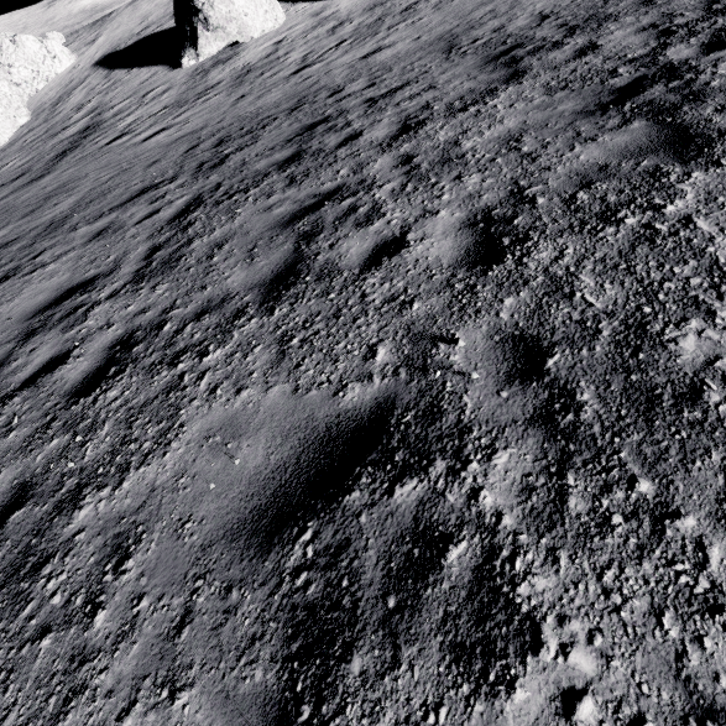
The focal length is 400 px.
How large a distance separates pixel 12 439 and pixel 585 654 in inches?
190

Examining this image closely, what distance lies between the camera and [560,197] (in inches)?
148

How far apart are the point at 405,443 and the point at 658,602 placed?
132 cm

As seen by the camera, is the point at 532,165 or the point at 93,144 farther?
the point at 93,144

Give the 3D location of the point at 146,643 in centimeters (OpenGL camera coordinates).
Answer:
(-115, -149, -212)

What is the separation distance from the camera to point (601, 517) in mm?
1872

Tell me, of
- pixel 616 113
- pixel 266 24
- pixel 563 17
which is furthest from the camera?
pixel 266 24

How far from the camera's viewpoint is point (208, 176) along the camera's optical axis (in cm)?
818

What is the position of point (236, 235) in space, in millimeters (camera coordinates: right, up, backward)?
(-1798, 1813, -5537)

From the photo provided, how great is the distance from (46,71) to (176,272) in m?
40.9

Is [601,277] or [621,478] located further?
[601,277]

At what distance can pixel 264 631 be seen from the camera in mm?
1984

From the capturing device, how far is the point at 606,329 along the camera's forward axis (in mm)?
2564

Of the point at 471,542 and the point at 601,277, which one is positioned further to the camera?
the point at 601,277

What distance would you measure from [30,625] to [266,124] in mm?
10698

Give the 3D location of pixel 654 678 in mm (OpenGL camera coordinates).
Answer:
(1057, -1143, -1489)

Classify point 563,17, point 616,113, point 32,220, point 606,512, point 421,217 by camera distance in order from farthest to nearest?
point 32,220, point 563,17, point 616,113, point 421,217, point 606,512

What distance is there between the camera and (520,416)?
7.66ft

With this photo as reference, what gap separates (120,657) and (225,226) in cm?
530

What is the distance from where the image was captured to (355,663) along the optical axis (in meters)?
1.79

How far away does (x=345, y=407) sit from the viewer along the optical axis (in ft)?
9.16

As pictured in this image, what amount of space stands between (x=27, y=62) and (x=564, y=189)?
44435mm

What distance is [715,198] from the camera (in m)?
3.09
